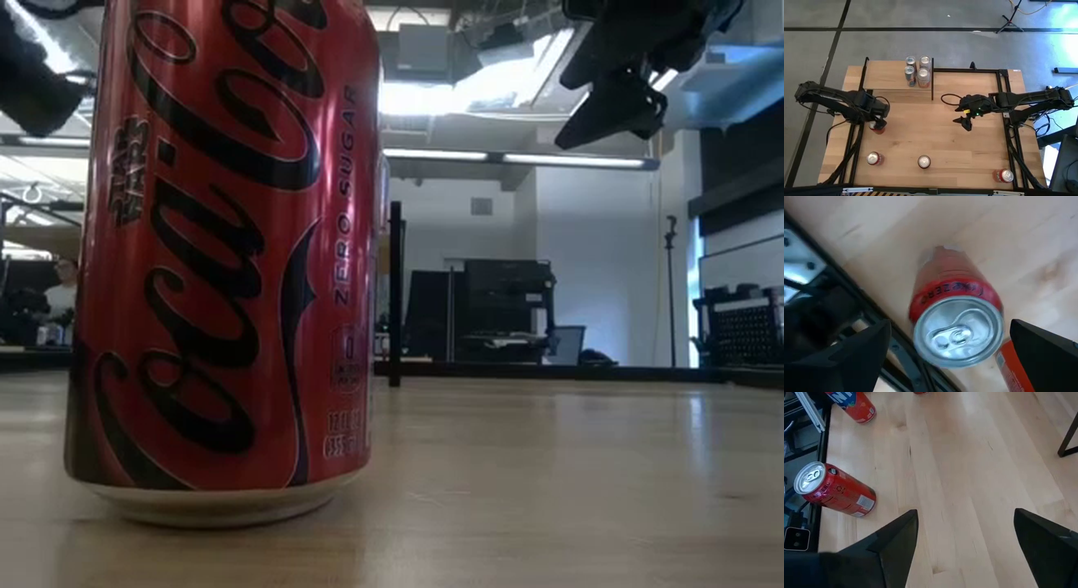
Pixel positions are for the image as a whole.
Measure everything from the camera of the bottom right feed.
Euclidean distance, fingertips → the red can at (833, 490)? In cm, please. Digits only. 24.5
